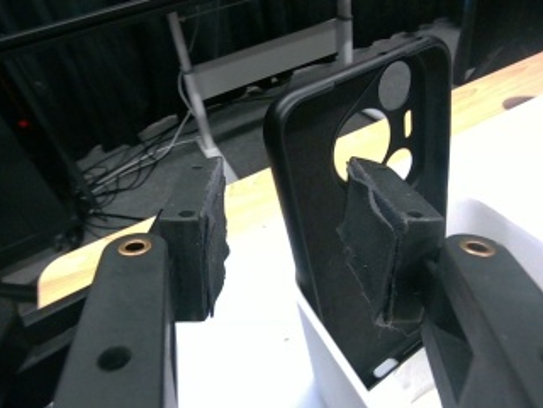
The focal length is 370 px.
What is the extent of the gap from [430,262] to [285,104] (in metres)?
0.055

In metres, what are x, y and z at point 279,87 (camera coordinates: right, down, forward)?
(0.042, -0.661, 2.098)

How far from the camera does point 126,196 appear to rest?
5.107 ft

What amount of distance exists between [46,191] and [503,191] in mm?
1272

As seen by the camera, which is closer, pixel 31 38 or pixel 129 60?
pixel 31 38

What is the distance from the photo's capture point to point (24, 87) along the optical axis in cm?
101.7

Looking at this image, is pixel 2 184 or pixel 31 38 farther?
pixel 2 184

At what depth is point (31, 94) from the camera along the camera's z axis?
1.036 meters

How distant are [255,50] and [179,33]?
0.381 m

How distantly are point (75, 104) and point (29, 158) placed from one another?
26.32 inches

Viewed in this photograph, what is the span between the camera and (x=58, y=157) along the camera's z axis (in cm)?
127.7

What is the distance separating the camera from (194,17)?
163.3 cm

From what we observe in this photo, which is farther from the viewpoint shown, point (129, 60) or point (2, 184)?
point (129, 60)

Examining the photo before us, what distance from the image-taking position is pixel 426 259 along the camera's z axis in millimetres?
79

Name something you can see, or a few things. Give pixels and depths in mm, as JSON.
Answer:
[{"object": "case", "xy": [316, 215], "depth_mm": 127}]

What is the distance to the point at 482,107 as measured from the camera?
440 mm

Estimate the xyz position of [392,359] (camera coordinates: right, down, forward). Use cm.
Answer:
(6.7, 8.6, 20.5)

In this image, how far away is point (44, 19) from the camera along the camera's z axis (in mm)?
1451
